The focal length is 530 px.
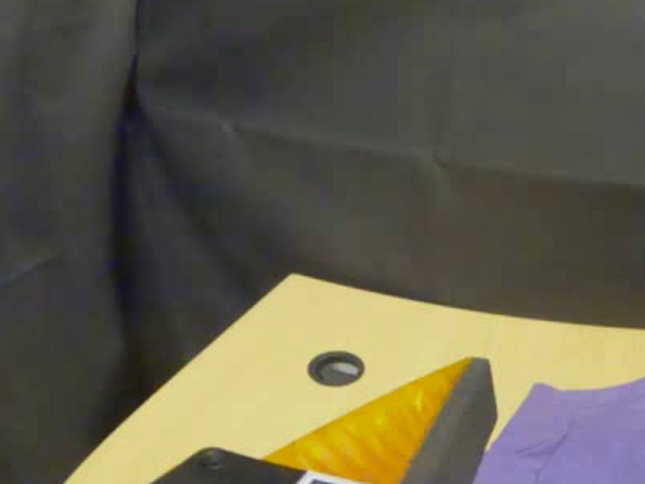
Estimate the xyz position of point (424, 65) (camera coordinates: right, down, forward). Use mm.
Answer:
(107, -222, 540)

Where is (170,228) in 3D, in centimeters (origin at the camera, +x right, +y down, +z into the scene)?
(-32.1, -1.3, 103.5)

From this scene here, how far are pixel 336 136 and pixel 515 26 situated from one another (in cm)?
28.2

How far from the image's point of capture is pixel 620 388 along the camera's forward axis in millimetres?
416

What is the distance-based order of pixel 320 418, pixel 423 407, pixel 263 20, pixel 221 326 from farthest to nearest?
pixel 221 326 → pixel 263 20 → pixel 320 418 → pixel 423 407

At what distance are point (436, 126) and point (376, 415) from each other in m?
0.49

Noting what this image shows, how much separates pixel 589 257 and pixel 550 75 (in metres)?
0.23

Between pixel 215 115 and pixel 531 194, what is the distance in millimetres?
523

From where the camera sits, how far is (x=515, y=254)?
557 millimetres

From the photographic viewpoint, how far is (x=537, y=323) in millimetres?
534

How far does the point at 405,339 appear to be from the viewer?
0.56m

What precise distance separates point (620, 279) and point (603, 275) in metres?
0.02

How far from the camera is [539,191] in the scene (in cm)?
50.5

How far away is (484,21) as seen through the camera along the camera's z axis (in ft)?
1.56

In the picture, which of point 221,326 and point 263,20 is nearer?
point 263,20

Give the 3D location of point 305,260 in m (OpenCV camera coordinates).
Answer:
(-0.027, 0.032, 0.796)

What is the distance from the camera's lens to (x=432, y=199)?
23.55 inches

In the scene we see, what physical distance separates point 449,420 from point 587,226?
1.471 feet

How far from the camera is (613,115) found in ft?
1.39

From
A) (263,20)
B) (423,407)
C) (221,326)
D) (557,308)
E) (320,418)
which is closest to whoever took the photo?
(423,407)

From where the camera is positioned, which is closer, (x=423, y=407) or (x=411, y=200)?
(x=423, y=407)

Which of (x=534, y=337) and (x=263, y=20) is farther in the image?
(x=263, y=20)

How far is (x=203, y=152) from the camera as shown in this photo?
0.86 metres
